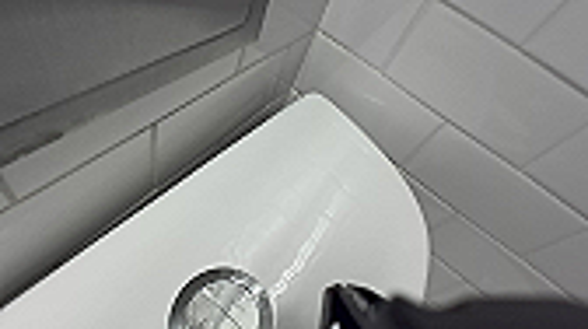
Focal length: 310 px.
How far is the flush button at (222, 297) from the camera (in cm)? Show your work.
Actual span ~ 5.7 cm
Edge pixels: (176, 297), (267, 297)
Apparent span = 267 - 176 = 91 px
Depth = focal length * actual span / apparent span = 310 * 5.7 / 91 = 19.4 cm
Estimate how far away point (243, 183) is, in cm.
26.0
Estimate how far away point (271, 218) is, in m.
0.249
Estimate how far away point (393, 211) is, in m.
0.293
